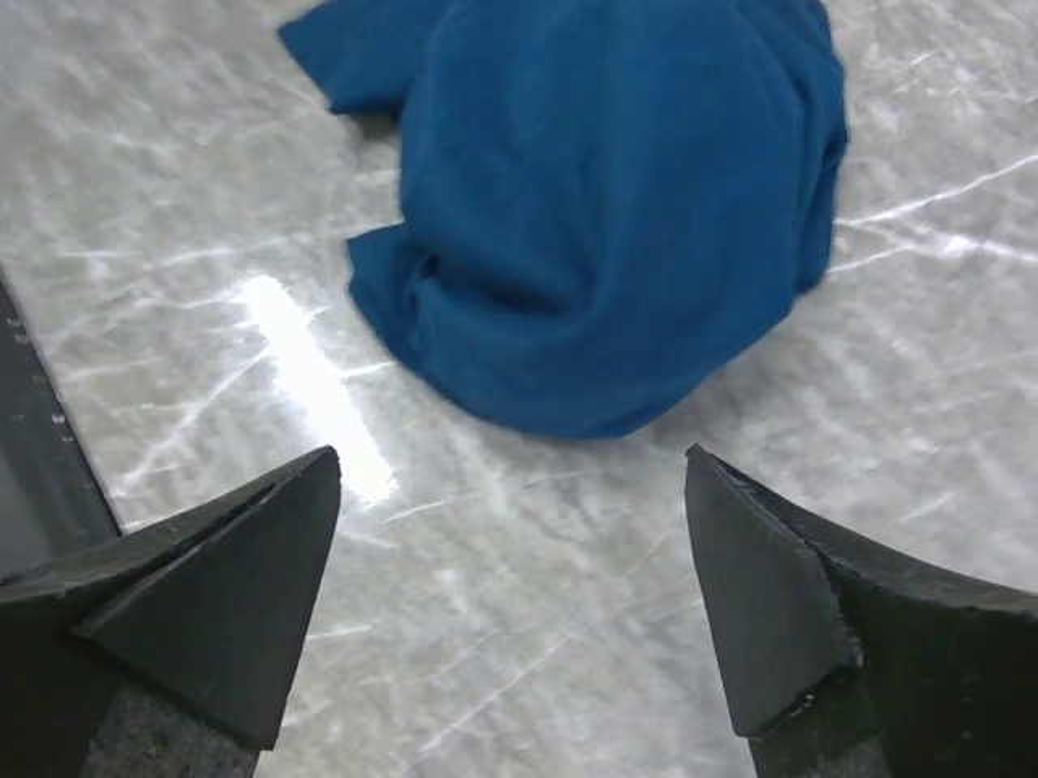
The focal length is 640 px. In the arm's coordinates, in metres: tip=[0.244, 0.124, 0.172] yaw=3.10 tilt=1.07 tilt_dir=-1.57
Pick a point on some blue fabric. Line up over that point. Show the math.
Blue fabric: pixel (618, 162)
Spot straight below the gripper: (548, 489)
Offset right in the picture ≈ 0.030 m
Offset up in the picture ≈ 0.102 m
Picture right, in the arm's axes = (cos(yaw), sin(yaw)) = (cos(3.10), sin(3.10)) = (-0.999, 0.042)
Picture up, in the arm's axes = (-sin(yaw), cos(yaw)) = (-0.042, -0.999)
Move = offset right × picture right + offset up × picture up = 0.030 × (-0.999, 0.042) + 0.102 × (-0.042, -0.999) = (-0.034, -0.101) m
Goal = tip + move = (0.244, 0.124) + (-0.034, -0.101) = (0.210, 0.023) m
Distance to move = √((-0.034)² + (-0.101)²) = 0.107 m
Lined up before moving (within 0.02 m)? 0.107 ≥ 0.02, so no
